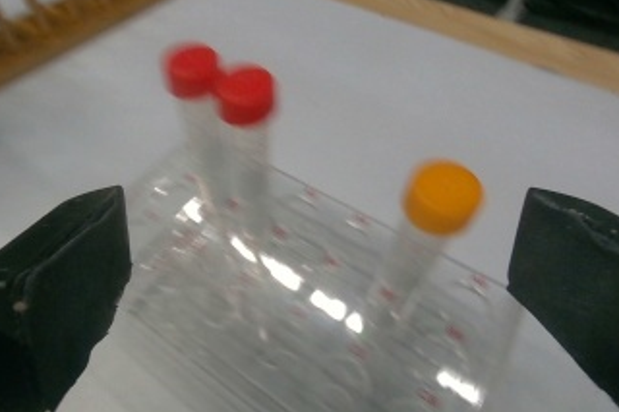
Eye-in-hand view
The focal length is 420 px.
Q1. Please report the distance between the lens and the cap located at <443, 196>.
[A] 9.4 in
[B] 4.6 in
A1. [B] 4.6 in

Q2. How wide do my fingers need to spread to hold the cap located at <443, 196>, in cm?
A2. 1.9 cm

